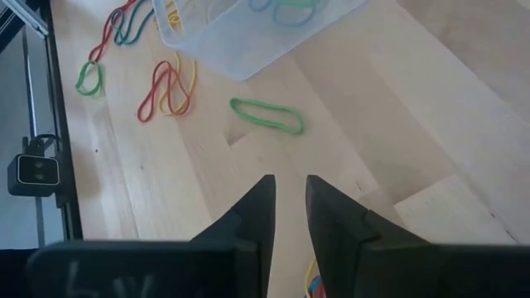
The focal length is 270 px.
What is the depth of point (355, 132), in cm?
20.8
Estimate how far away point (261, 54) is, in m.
0.244
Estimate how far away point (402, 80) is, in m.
0.200
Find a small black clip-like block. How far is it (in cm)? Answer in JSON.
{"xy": [34, 181], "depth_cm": 33.1}
